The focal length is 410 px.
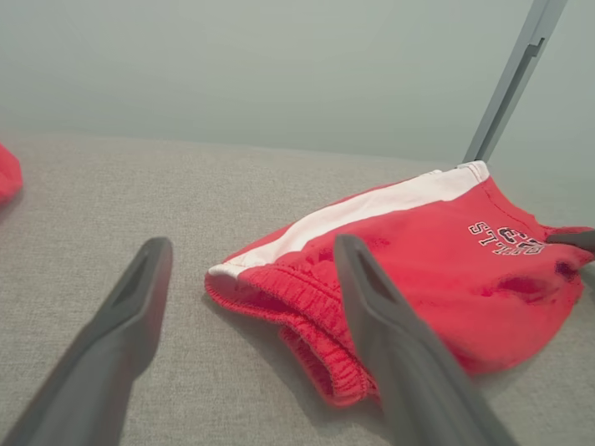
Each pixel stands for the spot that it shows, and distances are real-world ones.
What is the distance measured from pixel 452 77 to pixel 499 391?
0.670 m

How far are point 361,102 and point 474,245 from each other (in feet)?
1.666

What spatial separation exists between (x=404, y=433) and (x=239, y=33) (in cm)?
67.9

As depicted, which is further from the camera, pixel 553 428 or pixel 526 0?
pixel 526 0

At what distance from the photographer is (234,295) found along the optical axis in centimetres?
21.7

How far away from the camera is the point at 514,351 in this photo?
20.4 centimetres

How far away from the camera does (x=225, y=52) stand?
65.8cm

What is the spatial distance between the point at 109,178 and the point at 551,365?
33.2cm

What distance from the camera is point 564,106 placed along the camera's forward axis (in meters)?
0.856

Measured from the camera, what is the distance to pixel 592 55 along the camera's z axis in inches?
31.47

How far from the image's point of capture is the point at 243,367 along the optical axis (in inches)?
8.01

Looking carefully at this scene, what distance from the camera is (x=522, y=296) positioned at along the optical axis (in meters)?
0.245

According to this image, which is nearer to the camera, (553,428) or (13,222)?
(553,428)

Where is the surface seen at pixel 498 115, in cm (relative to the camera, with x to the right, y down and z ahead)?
(39.2, -21.1, 84.0)

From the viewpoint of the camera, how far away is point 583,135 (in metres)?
0.909

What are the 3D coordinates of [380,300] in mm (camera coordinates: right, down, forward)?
(16, 15, 83)

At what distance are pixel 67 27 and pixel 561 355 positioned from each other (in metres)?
0.710

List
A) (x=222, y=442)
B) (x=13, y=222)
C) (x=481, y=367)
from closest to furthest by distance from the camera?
(x=222, y=442)
(x=481, y=367)
(x=13, y=222)

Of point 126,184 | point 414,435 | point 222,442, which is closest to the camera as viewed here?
point 414,435

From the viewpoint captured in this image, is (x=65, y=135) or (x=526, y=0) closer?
(x=65, y=135)

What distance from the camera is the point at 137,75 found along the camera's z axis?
0.647 m

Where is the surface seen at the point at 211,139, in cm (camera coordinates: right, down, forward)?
(-15.6, -15.1, 73.6)

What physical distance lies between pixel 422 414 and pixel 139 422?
0.494 feet
